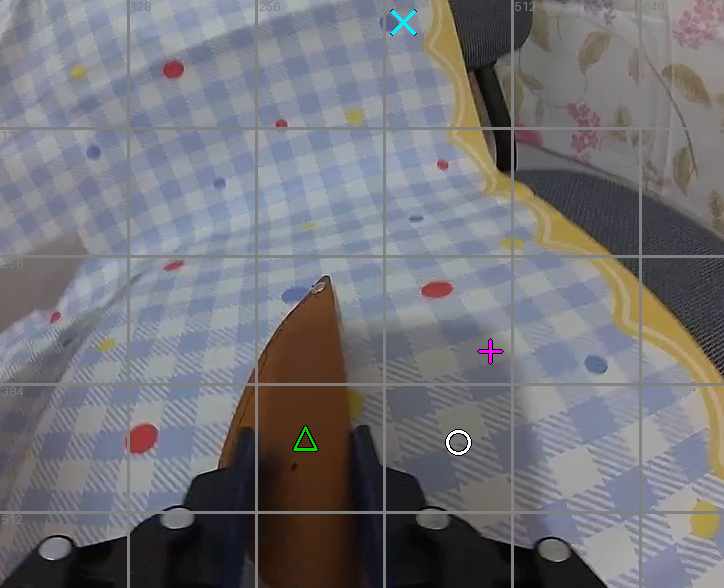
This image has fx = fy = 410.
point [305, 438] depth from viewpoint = 4 inches
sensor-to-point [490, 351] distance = 6 inches
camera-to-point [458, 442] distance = 5 inches
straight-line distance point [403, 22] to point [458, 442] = 11 inches
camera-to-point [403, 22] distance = 10 inches
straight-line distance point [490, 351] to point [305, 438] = 3 inches
